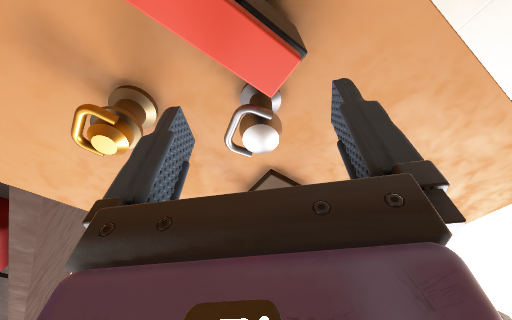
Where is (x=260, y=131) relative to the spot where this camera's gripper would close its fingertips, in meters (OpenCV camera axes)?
(0.003, 0.004, 0.062)

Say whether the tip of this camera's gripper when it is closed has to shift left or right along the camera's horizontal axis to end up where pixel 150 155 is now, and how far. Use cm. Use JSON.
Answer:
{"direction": "left", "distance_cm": 5.0}

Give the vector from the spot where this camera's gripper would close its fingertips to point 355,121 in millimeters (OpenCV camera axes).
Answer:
(42, 13, -48)

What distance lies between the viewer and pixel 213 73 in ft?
0.876

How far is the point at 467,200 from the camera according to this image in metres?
0.406

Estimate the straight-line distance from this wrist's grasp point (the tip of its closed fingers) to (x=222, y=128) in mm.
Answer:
171

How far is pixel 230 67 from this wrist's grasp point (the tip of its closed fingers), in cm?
4.4

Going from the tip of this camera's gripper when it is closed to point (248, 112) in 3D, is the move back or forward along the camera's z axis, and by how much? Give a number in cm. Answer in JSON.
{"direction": "forward", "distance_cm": 5.5}

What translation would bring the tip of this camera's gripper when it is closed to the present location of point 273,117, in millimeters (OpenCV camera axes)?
(15, -10, 71)

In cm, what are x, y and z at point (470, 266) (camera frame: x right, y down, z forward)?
(189.0, 93.8, 210.0)

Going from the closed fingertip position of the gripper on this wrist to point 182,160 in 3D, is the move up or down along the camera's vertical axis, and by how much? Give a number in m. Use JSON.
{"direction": "down", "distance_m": 0.030}

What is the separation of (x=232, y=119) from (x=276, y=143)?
0.153ft

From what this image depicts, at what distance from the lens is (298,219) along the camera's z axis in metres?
0.060

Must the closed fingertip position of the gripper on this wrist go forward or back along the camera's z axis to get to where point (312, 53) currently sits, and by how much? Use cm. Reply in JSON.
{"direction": "forward", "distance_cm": 10.1}

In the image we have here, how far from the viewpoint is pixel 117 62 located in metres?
0.261

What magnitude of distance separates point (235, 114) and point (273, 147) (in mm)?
48

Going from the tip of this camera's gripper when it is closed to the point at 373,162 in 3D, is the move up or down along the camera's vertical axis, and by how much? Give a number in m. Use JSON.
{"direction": "down", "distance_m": 0.030}

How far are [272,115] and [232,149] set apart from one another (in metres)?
0.053

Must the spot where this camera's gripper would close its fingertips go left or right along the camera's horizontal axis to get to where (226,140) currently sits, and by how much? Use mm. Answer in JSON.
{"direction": "left", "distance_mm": 29}

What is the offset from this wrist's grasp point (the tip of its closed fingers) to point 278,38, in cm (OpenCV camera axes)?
(1.4, -5.3, 1.1)
